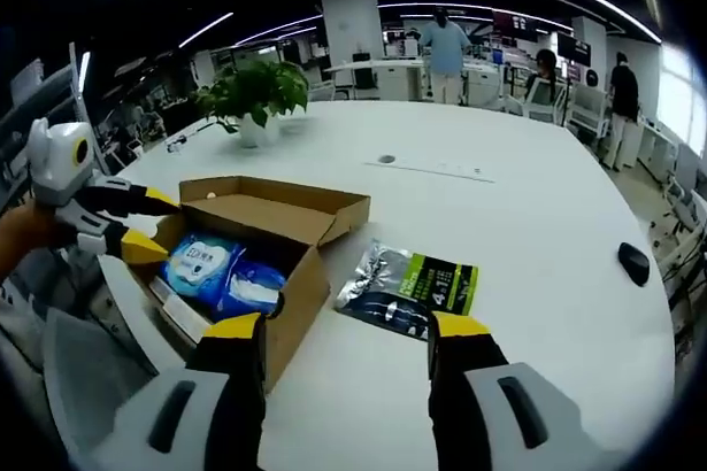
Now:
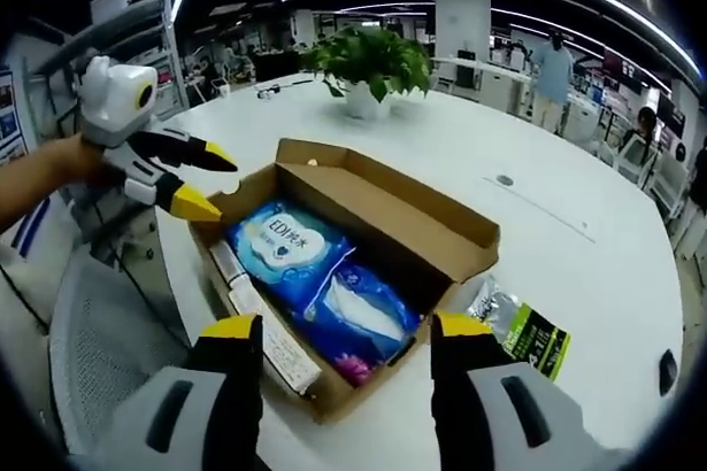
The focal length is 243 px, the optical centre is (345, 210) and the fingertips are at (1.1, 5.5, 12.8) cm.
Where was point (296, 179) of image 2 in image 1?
[199, 212]
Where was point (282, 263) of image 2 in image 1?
[198, 277]
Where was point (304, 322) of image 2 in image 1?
[217, 313]
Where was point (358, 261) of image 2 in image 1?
[254, 259]
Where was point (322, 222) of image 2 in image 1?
[223, 238]
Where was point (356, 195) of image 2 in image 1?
[245, 210]
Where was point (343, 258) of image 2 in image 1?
[238, 258]
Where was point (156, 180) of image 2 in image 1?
[104, 230]
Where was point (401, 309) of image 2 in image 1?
[281, 280]
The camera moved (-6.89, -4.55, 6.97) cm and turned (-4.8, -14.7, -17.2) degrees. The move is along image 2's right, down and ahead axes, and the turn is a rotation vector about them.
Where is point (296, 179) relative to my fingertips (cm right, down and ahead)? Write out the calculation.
Match in image 1: (199, 212)
Lens distortion: too large to triangulate
Estimated depth ~ 31.7 cm
Right of the camera = (x - centre x) * depth / focal length = (296 - 345) * 31.7 / 243 = -6.4 cm
Down from the camera = (y - centre y) * depth / focal length = (179 - 210) * 31.7 / 243 = -4.0 cm
Offset = (right, down, depth) - fingertips = (-6.4, -4.0, 31.7) - (1.1, 5.5, 12.8) = (-7.5, -9.5, 18.9) cm
Would closing now pinch that exact spot? no
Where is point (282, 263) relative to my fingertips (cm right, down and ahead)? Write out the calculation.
Match in image 1: (198, 277)
Lens distortion: large, but it has little effect on this depth
Without the rotation = (198, 277) rotated by (4.8, 14.7, 17.2) degrees = (265, 218)
Parallax in y = 218 - 263 = -45 px
Pixels from centre = 218 - 210 = 8 px
Depth = (focal length * move down - pixels from centre * move ahead) / parallax = (243 * (-4.55) - 8 * 6.97) / (-45) = (-1105.65 - 55.76) / (-45) = -1161.41 / (-45) = 25.8 cm
Right of the camera ~ -6.9 cm
Down from the camera ~ 6.0 cm
Offset = (right, down, depth) - fingertips = (-6.9, 6.0, 25.8) - (1.1, 5.5, 12.8) = (-8.0, 0.5, 13.0) cm
Would closing now pinch that exact spot? no
